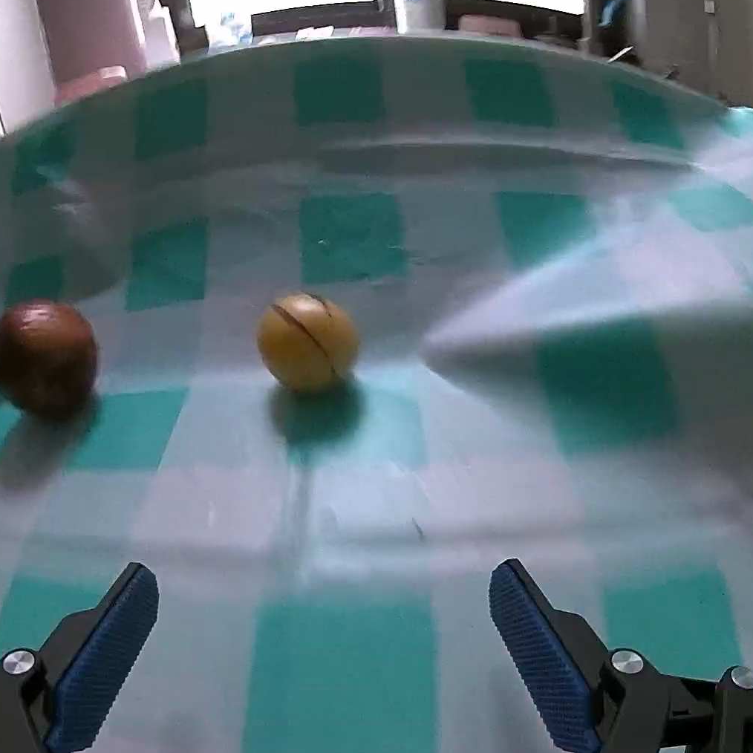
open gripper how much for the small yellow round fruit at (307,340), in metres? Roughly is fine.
about 0.04 metres
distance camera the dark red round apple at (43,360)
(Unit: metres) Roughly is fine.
about 0.18 metres
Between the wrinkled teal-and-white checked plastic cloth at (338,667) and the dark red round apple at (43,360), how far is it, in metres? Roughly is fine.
about 0.18 metres
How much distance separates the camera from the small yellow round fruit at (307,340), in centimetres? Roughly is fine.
about 18 centimetres
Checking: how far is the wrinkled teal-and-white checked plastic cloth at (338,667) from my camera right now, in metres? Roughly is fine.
about 0.12 metres
